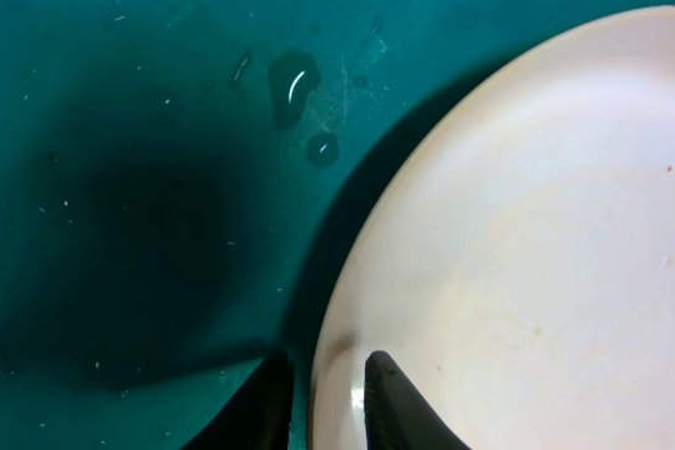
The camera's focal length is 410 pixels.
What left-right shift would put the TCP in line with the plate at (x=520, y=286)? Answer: right by 2.1 in
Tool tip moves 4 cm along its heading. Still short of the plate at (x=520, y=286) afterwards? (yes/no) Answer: no
